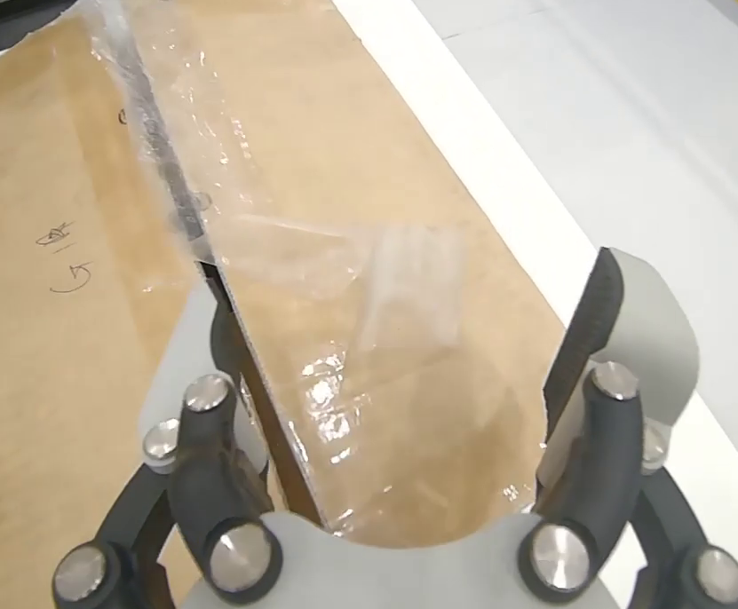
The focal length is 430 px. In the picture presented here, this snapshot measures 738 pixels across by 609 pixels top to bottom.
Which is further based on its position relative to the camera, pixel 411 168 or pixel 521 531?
pixel 411 168

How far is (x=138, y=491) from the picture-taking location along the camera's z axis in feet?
0.29

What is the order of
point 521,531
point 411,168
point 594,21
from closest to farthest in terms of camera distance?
point 521,531 < point 411,168 < point 594,21

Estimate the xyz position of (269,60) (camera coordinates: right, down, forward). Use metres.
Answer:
(-0.059, -0.133, 0.236)

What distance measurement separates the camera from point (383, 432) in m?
0.16

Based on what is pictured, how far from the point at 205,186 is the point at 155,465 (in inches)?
5.23

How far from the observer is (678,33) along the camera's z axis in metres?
1.32

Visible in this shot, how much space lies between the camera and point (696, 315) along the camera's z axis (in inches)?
38.55

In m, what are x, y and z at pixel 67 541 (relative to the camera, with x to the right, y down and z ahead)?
(-0.097, 0.077, 0.157)

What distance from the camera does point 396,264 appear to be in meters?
0.18

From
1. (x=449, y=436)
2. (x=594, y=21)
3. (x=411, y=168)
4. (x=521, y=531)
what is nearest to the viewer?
(x=521, y=531)

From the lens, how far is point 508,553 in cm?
6.7

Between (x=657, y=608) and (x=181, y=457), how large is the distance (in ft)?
0.27

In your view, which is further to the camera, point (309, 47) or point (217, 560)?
point (309, 47)

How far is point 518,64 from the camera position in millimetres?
1238

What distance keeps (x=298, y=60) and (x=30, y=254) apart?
0.520ft

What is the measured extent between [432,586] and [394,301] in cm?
11.5

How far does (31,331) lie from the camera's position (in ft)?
0.60

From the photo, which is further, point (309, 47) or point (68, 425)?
point (309, 47)

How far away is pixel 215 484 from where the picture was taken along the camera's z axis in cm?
7.7

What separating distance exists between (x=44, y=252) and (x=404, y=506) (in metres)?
0.18

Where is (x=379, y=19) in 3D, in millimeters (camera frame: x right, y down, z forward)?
(6, -345, 500)

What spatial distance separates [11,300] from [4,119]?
0.349 feet
